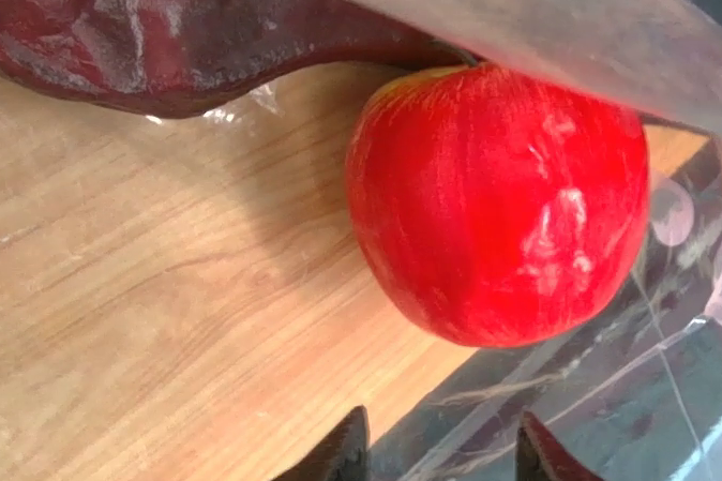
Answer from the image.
How much jaw opening does the red fruit at x=495, y=162 require in m? 0.078
How far is the red fruit at x=495, y=162 from where the picture was taken in m? 0.159
